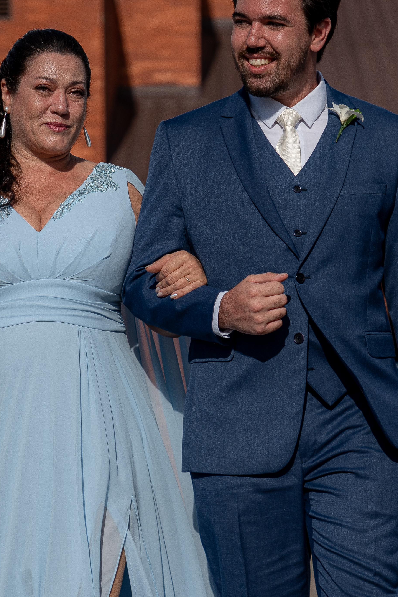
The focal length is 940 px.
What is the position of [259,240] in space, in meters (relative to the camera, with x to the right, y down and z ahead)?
(0.16, -0.16, 2.58)

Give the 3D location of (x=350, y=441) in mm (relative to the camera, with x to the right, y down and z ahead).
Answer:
(398, 376, 2531)

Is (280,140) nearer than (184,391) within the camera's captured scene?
Yes

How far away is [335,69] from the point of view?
11206 mm

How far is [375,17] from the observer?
1222 cm

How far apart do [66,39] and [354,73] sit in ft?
28.5

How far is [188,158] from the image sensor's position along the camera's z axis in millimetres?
2711

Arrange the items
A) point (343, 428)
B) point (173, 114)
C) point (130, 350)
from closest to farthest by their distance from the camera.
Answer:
1. point (343, 428)
2. point (130, 350)
3. point (173, 114)

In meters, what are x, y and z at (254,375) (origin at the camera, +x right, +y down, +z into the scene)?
(0.15, 0.21, 2.57)

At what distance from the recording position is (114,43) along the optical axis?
10.4 meters

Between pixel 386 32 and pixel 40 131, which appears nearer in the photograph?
pixel 40 131

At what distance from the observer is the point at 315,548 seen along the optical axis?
2.54 m

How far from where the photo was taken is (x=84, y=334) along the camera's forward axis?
2845 millimetres

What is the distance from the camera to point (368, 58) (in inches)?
451

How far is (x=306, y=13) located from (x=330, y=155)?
406mm

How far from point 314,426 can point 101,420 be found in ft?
2.12

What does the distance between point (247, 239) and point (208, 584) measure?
1158 millimetres

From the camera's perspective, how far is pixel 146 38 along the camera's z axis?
35.6 feet

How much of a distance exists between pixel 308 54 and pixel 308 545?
1363 mm

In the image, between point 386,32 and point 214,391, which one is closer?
point 214,391

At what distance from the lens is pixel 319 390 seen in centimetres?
253

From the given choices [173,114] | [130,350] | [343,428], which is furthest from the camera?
[173,114]

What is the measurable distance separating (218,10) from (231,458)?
430 inches
